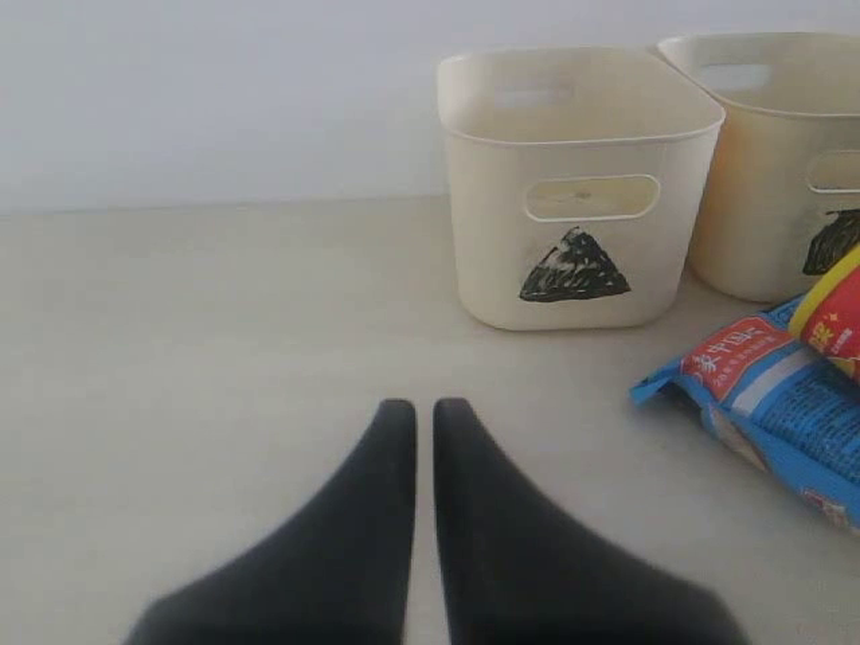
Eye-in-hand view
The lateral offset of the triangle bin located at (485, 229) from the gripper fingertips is 0.035 meters to the right.
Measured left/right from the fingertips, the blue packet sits 0.158 meters to the right.
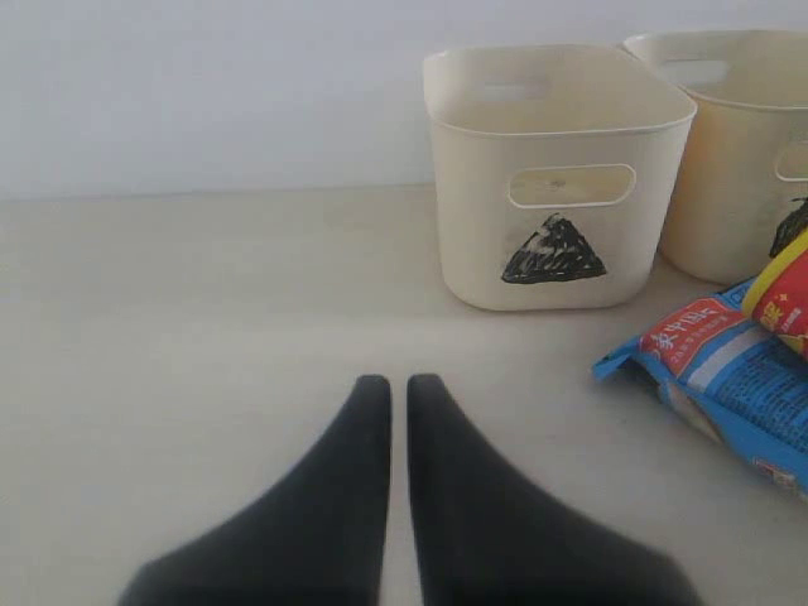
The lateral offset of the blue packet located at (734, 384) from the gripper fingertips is 0.163 meters to the right.
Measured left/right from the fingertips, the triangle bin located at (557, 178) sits 0.109 meters to the right.
